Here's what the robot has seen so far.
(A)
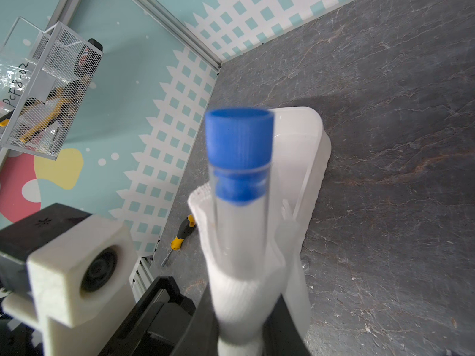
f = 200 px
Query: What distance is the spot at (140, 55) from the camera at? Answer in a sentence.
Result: The z-distance from the camera to the spot at (140, 55) is 0.620 m.
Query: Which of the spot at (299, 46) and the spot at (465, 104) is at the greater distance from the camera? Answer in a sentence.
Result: When the spot at (299, 46) and the spot at (465, 104) are compared by camera distance, the farther is the spot at (299, 46).
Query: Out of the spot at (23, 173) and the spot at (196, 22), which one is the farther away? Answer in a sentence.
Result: Between the spot at (196, 22) and the spot at (23, 173), the one that lies farther from the camera is the spot at (196, 22).
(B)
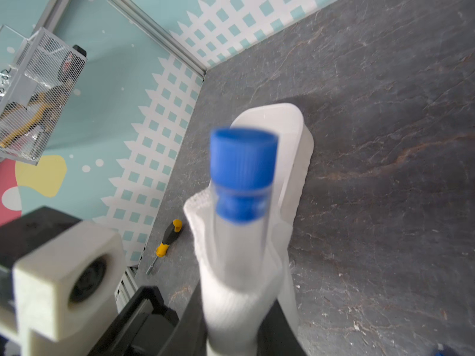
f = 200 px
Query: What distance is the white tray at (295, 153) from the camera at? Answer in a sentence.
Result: The white tray at (295, 153) has a depth from the camera of 0.272 m.
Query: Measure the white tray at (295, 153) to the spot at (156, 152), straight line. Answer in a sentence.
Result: The vector from the white tray at (295, 153) to the spot at (156, 152) has a length of 0.576 m.
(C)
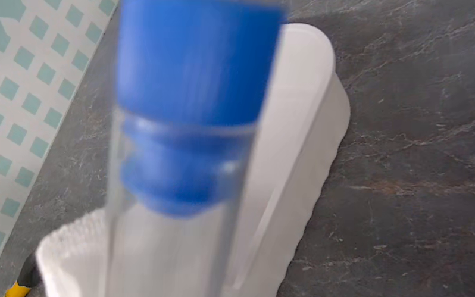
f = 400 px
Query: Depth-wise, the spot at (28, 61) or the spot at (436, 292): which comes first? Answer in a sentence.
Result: Out of the spot at (28, 61) and the spot at (436, 292), closest to the camera is the spot at (436, 292).
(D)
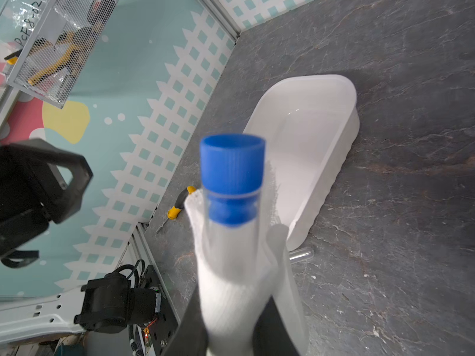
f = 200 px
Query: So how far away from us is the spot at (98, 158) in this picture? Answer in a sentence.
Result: The distance between the lens and the spot at (98, 158) is 0.574 m.
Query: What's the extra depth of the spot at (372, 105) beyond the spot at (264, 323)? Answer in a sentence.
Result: With the spot at (264, 323) set to zero depth, the spot at (372, 105) sits at 0.227 m.
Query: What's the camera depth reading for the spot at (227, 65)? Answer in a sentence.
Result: Seen from the camera, the spot at (227, 65) lies at a depth of 0.646 m.
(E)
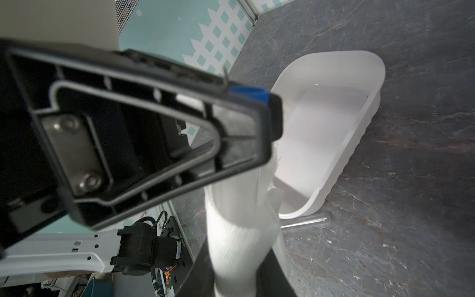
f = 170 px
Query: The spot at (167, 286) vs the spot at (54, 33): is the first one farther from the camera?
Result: yes
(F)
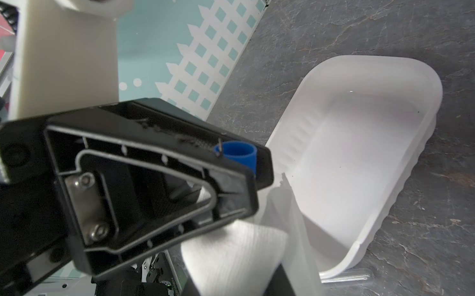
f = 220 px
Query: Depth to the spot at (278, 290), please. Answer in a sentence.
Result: Looking through the camera, the spot at (278, 290) is about 0.067 m away.
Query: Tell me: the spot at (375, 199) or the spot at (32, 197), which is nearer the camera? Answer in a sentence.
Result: In the depth comparison of the spot at (375, 199) and the spot at (32, 197), the closer one is the spot at (32, 197).
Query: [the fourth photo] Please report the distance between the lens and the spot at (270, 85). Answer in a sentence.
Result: From the lens, the spot at (270, 85) is about 0.463 m away.
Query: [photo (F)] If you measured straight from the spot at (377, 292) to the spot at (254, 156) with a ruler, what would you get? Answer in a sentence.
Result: The spot at (377, 292) and the spot at (254, 156) are 0.251 m apart.
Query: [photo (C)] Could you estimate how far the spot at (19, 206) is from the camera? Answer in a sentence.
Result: Relative to the camera, the spot at (19, 206) sits at a depth of 0.672 m.
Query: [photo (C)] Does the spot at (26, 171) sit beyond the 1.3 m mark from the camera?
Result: no
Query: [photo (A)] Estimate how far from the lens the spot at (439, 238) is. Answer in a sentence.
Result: The camera sees the spot at (439, 238) at a depth of 0.211 m.
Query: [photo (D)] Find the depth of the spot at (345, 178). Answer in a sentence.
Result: The scene depth at the spot at (345, 178) is 0.282 m.
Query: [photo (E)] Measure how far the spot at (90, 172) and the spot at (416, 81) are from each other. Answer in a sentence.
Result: Going straight from the spot at (90, 172) to the spot at (416, 81) covers 0.361 m.
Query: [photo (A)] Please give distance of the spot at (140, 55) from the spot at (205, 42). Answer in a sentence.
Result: Taking depth into account, the spot at (140, 55) and the spot at (205, 42) are 0.230 m apart.
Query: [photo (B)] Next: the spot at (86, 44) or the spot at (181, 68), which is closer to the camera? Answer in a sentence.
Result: Comparing the spot at (86, 44) and the spot at (181, 68), the smaller distance from the camera belongs to the spot at (86, 44).
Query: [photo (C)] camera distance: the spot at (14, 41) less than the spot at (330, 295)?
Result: no
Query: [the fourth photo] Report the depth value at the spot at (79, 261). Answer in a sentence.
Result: The distance from the camera to the spot at (79, 261) is 0.615 m.
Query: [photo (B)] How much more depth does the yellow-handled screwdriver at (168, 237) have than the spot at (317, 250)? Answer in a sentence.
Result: The range offset of the yellow-handled screwdriver at (168, 237) beyond the spot at (317, 250) is 0.230 m.
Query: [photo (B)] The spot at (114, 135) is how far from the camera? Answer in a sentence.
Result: Seen from the camera, the spot at (114, 135) lies at a depth of 0.614 m.
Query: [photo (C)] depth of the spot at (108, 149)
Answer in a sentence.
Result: Seen from the camera, the spot at (108, 149) lies at a depth of 0.529 m.
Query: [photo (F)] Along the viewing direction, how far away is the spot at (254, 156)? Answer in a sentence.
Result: The spot at (254, 156) is at a depth of 0.081 m.
